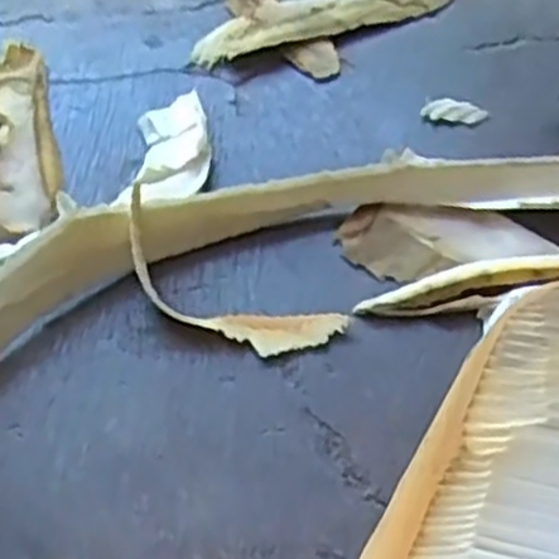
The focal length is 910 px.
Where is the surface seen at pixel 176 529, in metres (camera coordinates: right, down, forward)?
(-0.068, 0.164, 0.597)

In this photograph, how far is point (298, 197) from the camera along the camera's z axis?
2.488 ft

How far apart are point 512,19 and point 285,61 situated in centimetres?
23.4

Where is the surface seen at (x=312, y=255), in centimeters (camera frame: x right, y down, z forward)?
(2.7, -1.9, 74.0)

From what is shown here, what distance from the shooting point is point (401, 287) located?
0.700 m

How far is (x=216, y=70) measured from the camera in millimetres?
884

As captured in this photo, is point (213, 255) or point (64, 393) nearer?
point (64, 393)

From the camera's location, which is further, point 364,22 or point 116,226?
point 364,22

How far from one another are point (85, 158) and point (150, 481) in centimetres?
32.9

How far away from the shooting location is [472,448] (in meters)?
0.472

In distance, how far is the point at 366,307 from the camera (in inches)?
27.49

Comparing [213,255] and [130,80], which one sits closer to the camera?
[213,255]

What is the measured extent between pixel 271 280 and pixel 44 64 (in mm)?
332

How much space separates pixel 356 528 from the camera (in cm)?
58.6

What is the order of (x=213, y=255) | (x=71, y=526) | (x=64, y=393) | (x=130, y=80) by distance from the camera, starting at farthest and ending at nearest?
(x=130, y=80) → (x=213, y=255) → (x=64, y=393) → (x=71, y=526)

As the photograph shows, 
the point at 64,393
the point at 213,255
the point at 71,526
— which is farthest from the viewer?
the point at 213,255

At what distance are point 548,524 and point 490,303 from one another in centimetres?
27.1

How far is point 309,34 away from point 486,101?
0.182m

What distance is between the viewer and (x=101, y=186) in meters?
0.813

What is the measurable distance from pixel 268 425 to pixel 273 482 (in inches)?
1.80

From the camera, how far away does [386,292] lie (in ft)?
2.320

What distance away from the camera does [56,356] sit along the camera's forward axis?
2.299 ft

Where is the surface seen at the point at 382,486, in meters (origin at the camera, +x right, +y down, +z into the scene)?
(0.070, 0.141, 0.604)
